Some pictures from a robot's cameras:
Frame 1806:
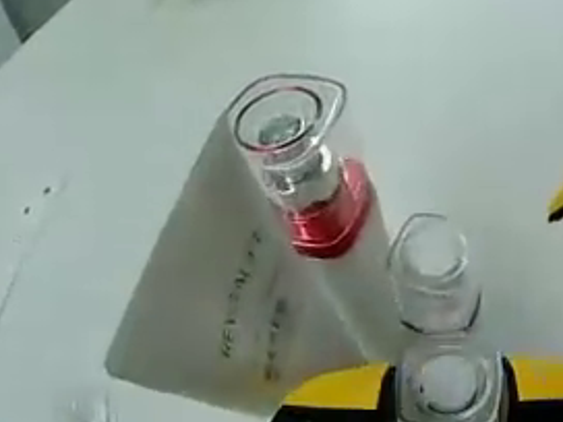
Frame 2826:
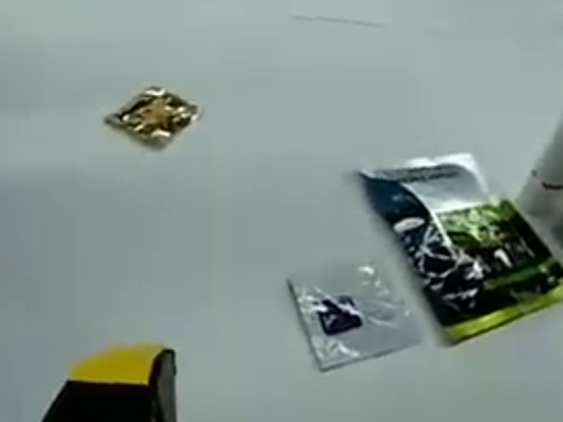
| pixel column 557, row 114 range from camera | 464mm. |
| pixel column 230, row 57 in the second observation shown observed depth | 440mm. |
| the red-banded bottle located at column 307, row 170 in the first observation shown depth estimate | 128mm. |
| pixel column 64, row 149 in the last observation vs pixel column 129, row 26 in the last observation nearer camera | Pixel column 64, row 149 in the last observation. |
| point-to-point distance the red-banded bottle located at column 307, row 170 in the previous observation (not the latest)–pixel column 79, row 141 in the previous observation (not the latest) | 450mm. |
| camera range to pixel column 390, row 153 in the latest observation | 359mm. |
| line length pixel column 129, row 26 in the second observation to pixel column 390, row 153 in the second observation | 341mm. |
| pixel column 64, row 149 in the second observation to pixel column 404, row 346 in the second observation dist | 282mm. |
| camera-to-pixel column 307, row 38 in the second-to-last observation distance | 470mm. |
